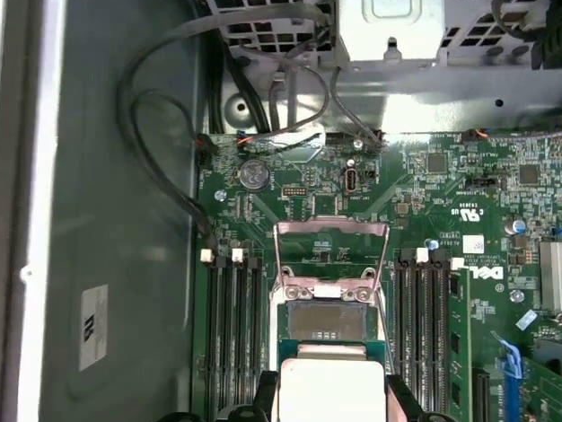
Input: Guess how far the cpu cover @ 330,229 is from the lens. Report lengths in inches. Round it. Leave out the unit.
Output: 9
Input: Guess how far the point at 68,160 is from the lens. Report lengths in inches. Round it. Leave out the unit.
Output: 5
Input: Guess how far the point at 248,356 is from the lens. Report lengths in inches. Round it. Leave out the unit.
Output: 9
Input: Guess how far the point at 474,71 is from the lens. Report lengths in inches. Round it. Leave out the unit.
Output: 10
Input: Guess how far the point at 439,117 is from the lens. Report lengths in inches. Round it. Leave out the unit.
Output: 10
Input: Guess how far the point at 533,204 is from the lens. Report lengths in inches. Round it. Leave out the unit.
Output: 9
